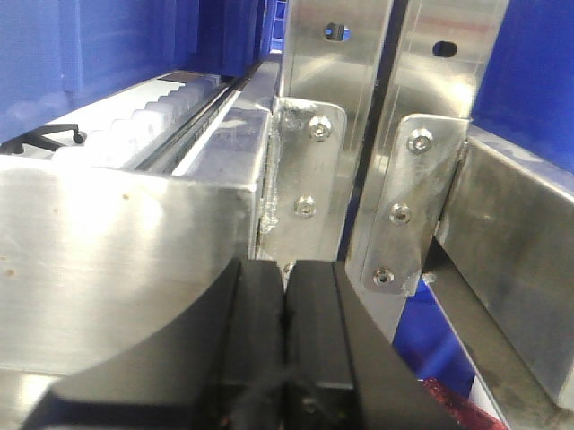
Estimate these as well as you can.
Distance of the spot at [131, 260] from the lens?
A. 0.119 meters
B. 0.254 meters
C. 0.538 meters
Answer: A.
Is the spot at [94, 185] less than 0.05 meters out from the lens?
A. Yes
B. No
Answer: B.
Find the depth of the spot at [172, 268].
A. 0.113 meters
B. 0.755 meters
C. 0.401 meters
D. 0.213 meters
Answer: A.
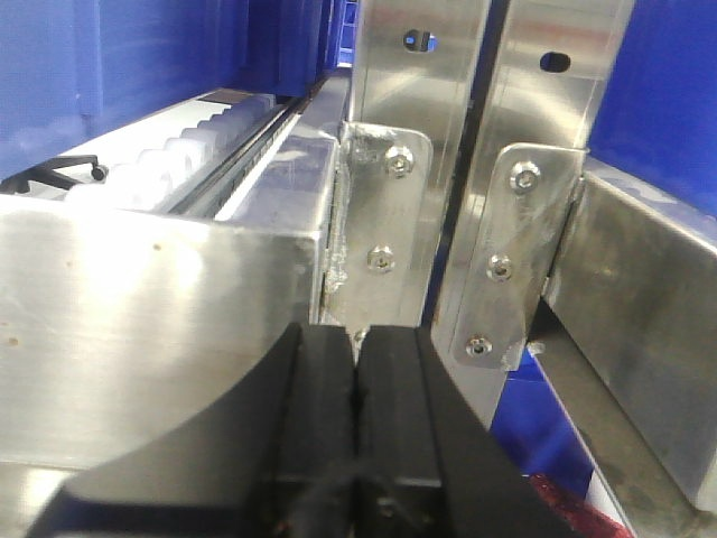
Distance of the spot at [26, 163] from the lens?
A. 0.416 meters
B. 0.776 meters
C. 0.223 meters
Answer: C.
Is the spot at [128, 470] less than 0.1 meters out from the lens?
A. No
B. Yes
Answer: B.
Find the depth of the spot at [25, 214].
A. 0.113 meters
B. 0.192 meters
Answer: A.
